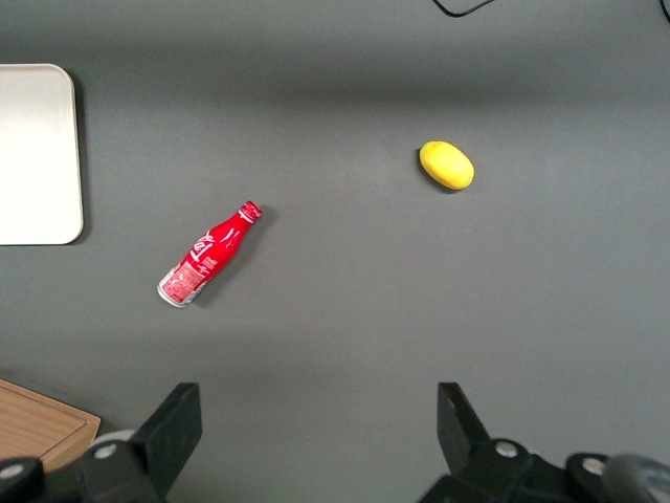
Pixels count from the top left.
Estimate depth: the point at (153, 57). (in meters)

0.562

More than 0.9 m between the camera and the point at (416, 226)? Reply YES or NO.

NO

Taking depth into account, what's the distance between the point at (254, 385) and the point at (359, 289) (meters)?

0.211

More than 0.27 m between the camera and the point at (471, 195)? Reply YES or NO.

YES

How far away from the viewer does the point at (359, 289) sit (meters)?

0.600

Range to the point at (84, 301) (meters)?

0.596

